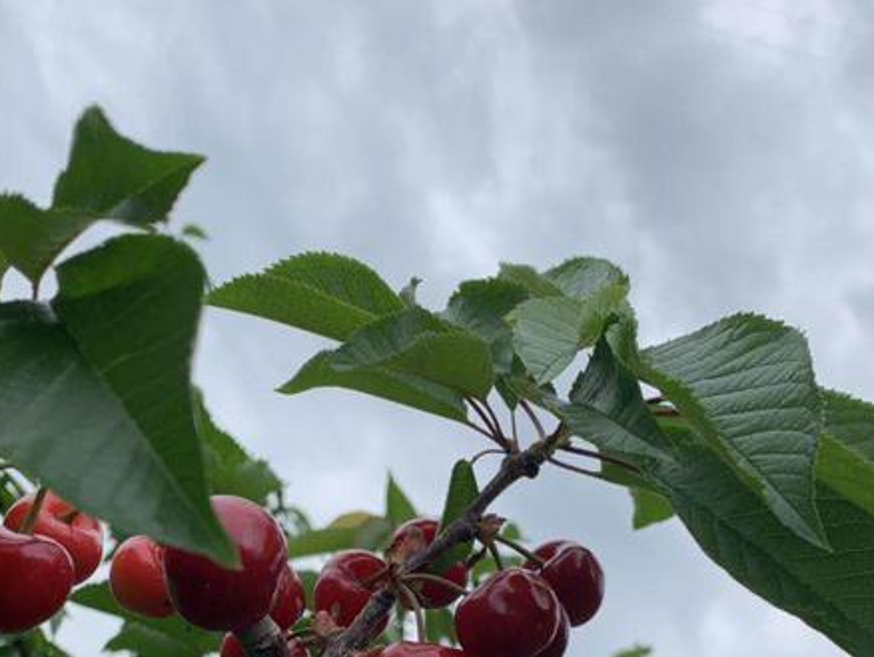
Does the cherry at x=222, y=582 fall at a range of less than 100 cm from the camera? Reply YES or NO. YES
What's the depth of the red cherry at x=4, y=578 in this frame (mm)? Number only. 443
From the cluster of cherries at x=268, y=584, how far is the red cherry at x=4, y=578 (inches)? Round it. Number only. 2
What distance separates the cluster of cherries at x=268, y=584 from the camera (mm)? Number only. 423
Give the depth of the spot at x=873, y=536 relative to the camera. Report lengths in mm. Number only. 434
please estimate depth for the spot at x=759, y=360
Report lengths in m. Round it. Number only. 0.41
